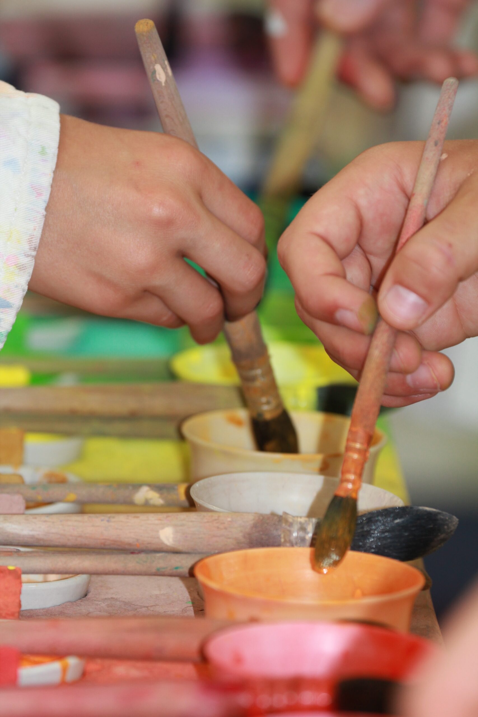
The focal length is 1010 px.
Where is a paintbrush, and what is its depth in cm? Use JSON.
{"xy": [379, 360], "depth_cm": 34.1}
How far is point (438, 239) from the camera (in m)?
0.329
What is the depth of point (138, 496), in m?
0.400
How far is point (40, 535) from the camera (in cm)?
35.2
